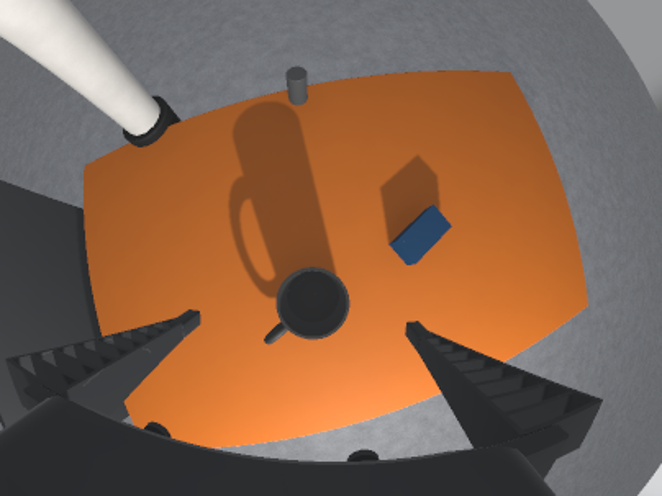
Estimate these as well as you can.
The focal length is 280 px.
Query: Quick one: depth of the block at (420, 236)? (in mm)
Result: 337
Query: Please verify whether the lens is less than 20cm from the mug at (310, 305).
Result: no
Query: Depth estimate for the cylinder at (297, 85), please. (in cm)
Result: 32.9
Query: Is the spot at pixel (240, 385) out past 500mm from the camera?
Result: no
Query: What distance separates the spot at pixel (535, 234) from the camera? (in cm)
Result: 38.5
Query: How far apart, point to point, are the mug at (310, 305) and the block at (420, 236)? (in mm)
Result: 163
